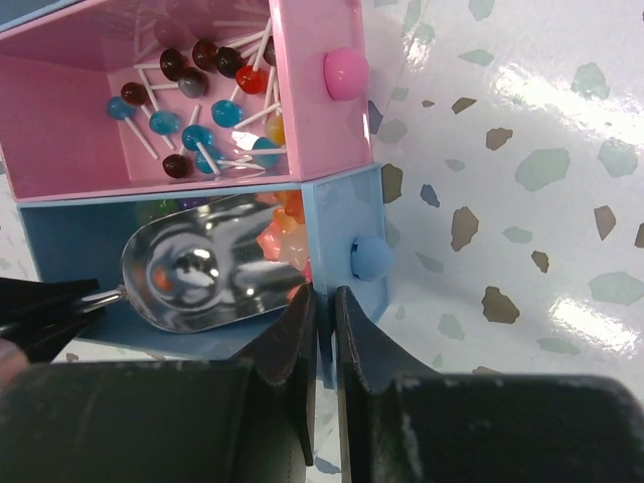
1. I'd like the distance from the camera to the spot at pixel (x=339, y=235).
14.8 centimeters
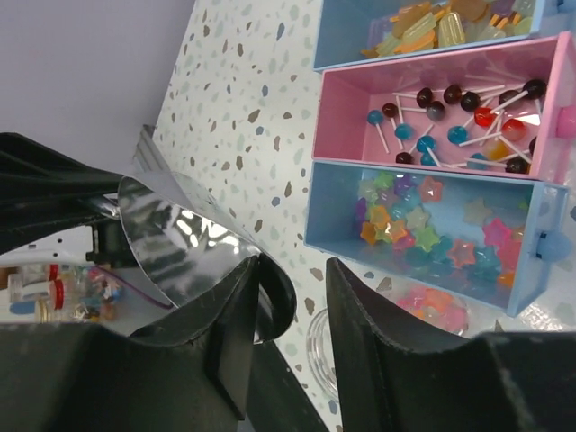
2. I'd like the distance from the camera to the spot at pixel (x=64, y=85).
60.2 centimeters
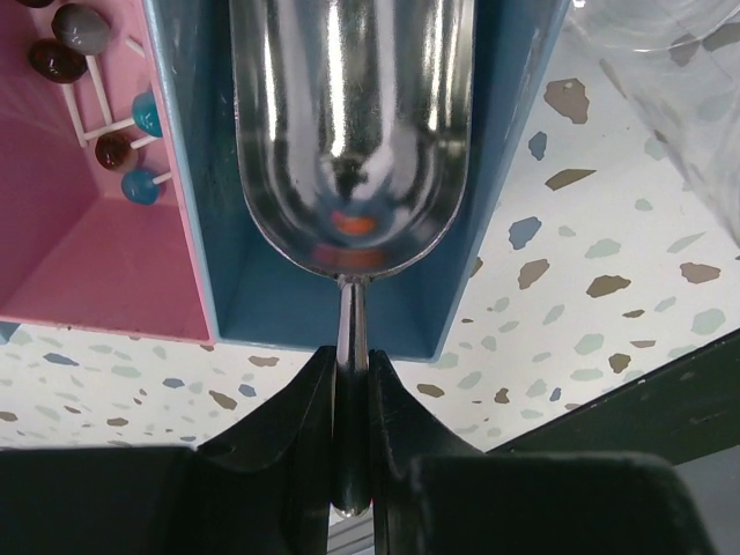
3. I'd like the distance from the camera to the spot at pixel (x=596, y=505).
3.2 centimeters
